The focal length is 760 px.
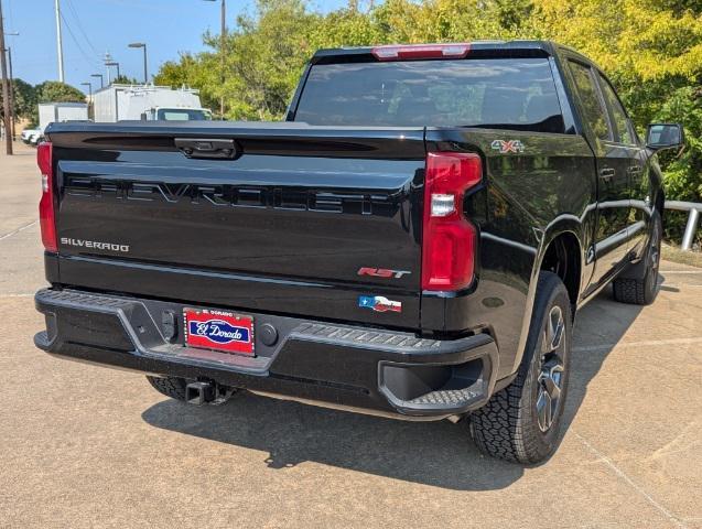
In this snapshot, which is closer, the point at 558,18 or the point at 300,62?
the point at 558,18

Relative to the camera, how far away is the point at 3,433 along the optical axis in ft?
13.1

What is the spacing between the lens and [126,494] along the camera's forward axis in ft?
11.1

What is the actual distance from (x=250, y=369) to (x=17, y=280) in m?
5.54

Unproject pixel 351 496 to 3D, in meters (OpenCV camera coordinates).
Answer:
(0.00, 1.03, 3.38)

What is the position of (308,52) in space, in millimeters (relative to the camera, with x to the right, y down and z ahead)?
(-1207, -5955, 21344)

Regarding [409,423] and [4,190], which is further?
[4,190]

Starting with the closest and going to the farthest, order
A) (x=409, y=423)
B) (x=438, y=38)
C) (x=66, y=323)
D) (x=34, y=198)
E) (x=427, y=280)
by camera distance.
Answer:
(x=427, y=280), (x=66, y=323), (x=409, y=423), (x=34, y=198), (x=438, y=38)

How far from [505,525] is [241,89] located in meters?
24.6

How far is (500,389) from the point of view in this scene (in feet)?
10.6

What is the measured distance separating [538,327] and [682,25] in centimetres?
867

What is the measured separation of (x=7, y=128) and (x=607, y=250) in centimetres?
3777

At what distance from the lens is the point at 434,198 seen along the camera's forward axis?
2.74m

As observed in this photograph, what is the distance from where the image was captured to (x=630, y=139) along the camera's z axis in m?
5.83

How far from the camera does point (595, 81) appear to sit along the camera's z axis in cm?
510

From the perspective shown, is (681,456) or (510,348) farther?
(681,456)

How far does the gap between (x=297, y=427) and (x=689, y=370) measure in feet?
9.20

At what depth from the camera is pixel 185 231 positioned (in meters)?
3.20

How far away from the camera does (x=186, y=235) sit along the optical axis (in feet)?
10.5

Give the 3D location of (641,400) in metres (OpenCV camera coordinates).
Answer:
(1.76, 0.82, 4.59)

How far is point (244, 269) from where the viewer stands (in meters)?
3.11

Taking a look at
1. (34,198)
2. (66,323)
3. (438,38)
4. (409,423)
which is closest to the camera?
(66,323)

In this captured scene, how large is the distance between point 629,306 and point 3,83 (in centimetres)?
4247
